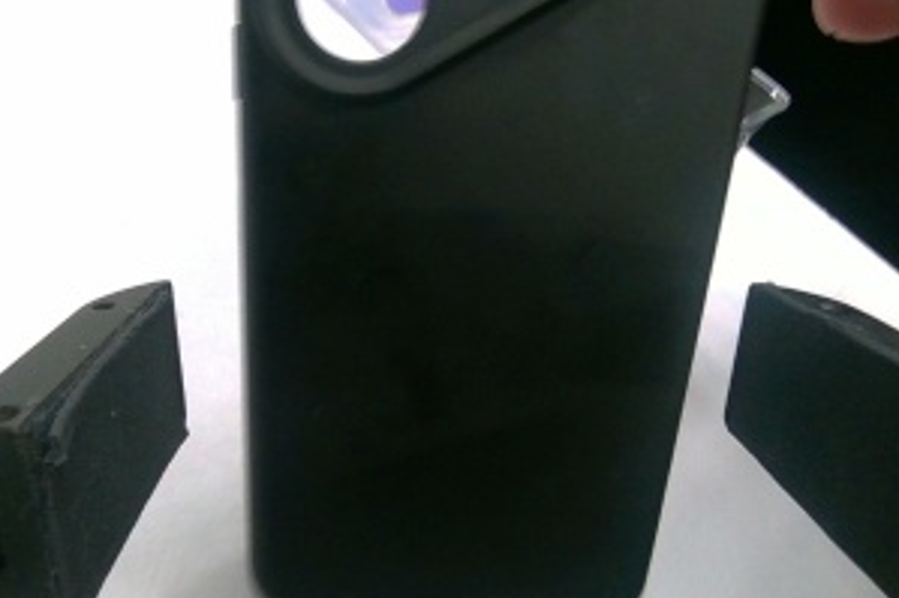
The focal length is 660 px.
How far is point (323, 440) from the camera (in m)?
0.113
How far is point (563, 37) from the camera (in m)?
0.096
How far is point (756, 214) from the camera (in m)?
0.371
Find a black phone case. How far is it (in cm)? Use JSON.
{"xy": [488, 175], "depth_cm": 10.1}
